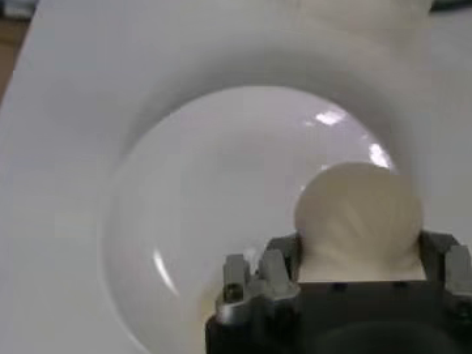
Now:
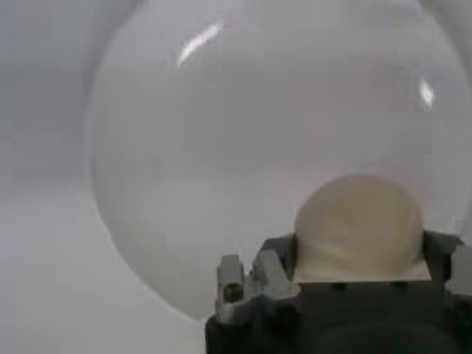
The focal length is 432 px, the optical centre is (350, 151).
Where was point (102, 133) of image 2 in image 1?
[126, 185]
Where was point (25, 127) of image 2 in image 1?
[69, 157]
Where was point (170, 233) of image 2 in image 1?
[145, 271]
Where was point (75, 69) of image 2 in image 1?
[123, 127]
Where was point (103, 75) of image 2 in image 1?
[144, 145]
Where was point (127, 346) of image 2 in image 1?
[76, 345]
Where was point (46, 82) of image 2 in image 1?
[98, 130]
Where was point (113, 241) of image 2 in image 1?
[101, 265]
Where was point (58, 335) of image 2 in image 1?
[27, 319]
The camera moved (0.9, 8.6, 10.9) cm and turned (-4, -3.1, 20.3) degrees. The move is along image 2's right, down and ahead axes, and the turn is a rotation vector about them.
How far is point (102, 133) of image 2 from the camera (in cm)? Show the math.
Match in image 1: (126, 185)
Lens distortion: small
Without the rotation = (126, 185) rotated by (4, 3.1, -20.3) degrees = (176, 224)
Parallax in y = 224 - 133 = 91 px
Pixels from centre = 224 - 151 = 73 px
Depth = (focal length * move down - pixels from centre * move ahead) / parallax = (432 * 8.6 - 73 * 10.9) / 91 = (3715.2 - 795.7) / 91 = 2919.5 / 91 = 32.1 cm
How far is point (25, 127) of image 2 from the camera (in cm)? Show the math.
Match in image 1: (69, 157)
Lens distortion: too large to triangulate
Estimated depth ≈ 32.3 cm
